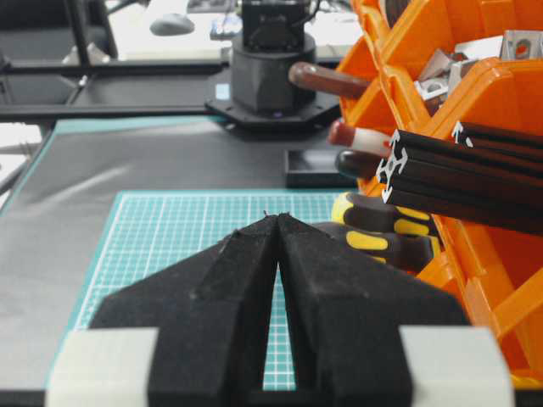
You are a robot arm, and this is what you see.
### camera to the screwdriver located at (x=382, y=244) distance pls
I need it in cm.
Around 29.3 cm

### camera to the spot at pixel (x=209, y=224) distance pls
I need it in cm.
Around 56.8 cm

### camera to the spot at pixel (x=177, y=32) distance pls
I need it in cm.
Around 95.6 cm

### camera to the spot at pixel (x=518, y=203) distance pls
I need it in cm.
Around 20.0 cm

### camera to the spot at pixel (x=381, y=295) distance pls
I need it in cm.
Around 8.5 cm

